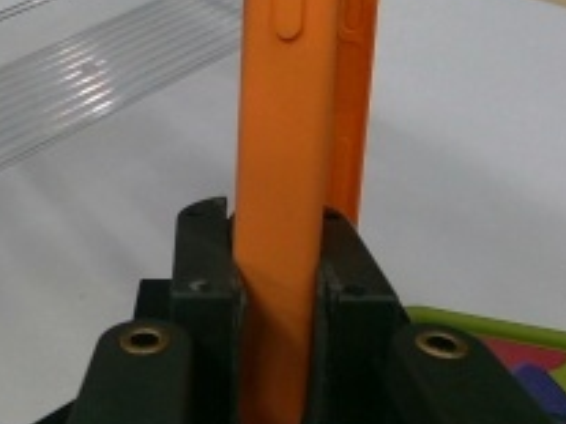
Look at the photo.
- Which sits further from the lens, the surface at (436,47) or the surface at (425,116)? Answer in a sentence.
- Ranking the surface at (425,116) and the surface at (436,47) by depth, the farther comes out as the surface at (436,47).
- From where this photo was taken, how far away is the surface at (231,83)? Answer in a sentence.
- The distance between the camera and the surface at (231,83) comes out to 33 cm.
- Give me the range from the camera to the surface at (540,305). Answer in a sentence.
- The camera is separated from the surface at (540,305) by 22 cm.
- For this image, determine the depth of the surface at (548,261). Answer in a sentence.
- The distance from the camera to the surface at (548,261) is 24 cm.
